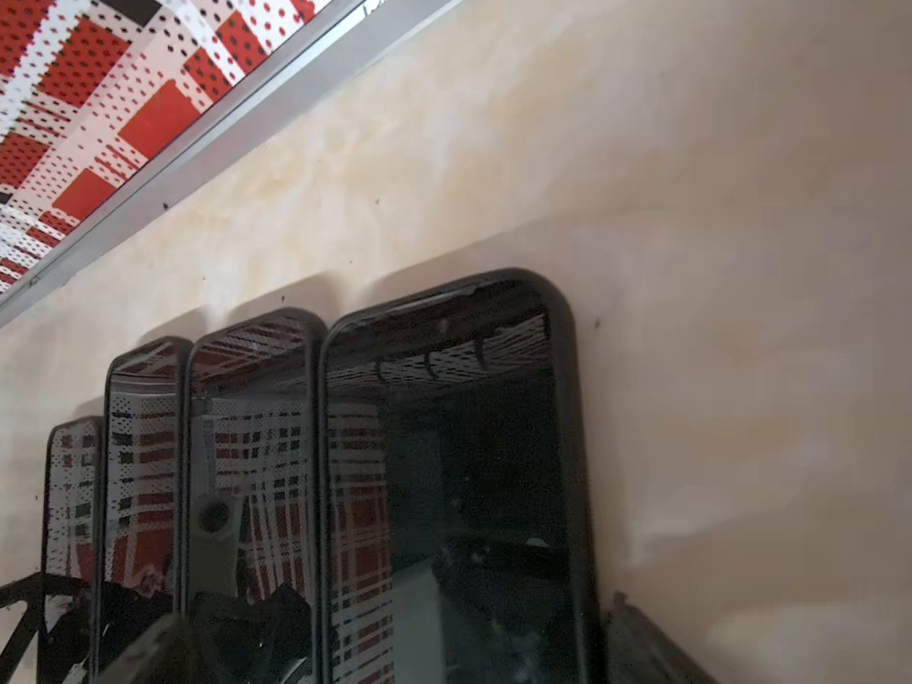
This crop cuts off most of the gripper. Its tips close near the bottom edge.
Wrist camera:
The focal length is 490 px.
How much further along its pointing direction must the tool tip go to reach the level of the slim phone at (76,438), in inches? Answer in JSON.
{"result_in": 6.2}
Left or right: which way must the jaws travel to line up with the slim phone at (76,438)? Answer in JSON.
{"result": "left"}
